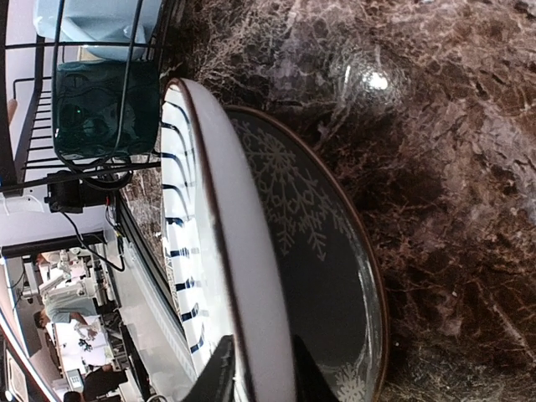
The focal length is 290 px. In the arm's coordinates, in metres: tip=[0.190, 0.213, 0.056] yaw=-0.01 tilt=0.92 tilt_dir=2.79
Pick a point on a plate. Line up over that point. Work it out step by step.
Plate: at (333, 291)
Going straight down, the gripper lands at: (319, 316)
Error right in the image ~ 0.005 m
Error up in the image ~ 0.013 m
Image right, in the arm's axes = (cos(yaw), sin(yaw)) = (cos(-0.01), sin(-0.01)) = (1.000, -0.010)
Image up, in the arm's axes = (-sin(yaw), cos(yaw)) = (0.010, 1.000)
Move = error right * image right + error up * image up = 0.005 * (1.000, -0.010) + 0.013 * (0.010, 1.000) = (0.005, 0.013) m
New position = tip + move = (0.190, 0.213) + (0.005, 0.013) = (0.195, 0.226) m
Distance to move = sqrt(0.005**2 + 0.013**2) = 0.014 m
Already lined up (within 0.02 m)? 0.014 < 0.02, so yes
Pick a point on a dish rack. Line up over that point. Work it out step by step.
Dish rack: at (114, 172)
Going straight down, the gripper lands at: (319, 316)
Error right in the image ~ -0.175 m
Error up in the image ~ 0.055 m
Image right, in the arm's axes = (cos(yaw), sin(yaw)) = (cos(-0.01), sin(-0.01)) = (1.000, -0.010)
Image up, in the arm's axes = (-sin(yaw), cos(yaw)) = (0.010, 1.000)
Move = error right * image right + error up * image up = -0.175 * (1.000, -0.010) + 0.055 * (0.010, 1.000) = (-0.174, 0.057) m
New position = tip + move = (0.190, 0.213) + (-0.174, 0.057) = (0.016, 0.270) m
Distance to move = sqrt((-0.174)**2 + 0.057**2) = 0.183 m
Already lined up (within 0.02 m)? 0.183 >= 0.02, so no
